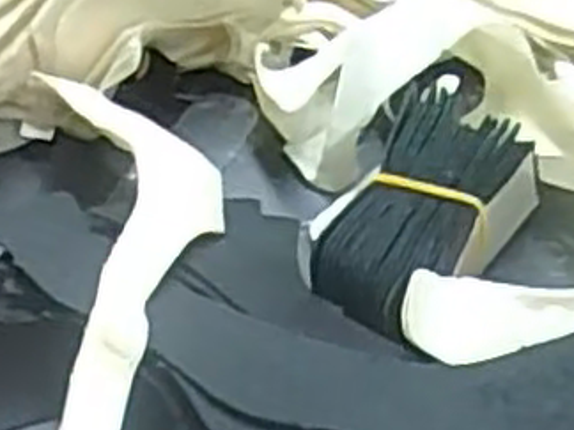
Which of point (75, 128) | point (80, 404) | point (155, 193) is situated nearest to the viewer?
point (80, 404)

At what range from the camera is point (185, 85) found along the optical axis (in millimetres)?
423

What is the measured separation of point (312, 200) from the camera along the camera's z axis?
0.382 meters

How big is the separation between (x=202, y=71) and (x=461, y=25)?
0.093 m

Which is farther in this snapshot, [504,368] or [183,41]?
[183,41]

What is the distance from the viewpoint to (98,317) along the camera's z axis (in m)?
0.302

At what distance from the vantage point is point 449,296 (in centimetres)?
31.3

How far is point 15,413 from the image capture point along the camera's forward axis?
1.030ft

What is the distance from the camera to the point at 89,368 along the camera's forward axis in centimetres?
29.2

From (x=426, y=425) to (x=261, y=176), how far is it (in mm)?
129

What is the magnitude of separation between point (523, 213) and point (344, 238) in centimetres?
6.2

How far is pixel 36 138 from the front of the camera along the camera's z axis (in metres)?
0.400

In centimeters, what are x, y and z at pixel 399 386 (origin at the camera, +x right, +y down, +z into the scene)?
(2.8, 4.3, 29.8)

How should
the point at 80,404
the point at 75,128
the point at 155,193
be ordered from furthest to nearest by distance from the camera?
the point at 75,128, the point at 155,193, the point at 80,404

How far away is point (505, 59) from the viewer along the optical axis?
1.282 feet

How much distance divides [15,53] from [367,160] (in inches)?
4.50

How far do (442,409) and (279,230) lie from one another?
0.100 meters

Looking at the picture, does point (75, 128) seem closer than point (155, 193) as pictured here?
No

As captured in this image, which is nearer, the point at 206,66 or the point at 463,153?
the point at 463,153

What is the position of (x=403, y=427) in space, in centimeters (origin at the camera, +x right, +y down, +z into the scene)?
(2.8, 5.1, 28.8)

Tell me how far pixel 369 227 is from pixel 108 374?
8.6 cm

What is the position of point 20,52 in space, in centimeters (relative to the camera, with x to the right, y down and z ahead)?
(-8.2, -5.0, 38.3)

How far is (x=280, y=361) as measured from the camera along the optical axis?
0.304 meters
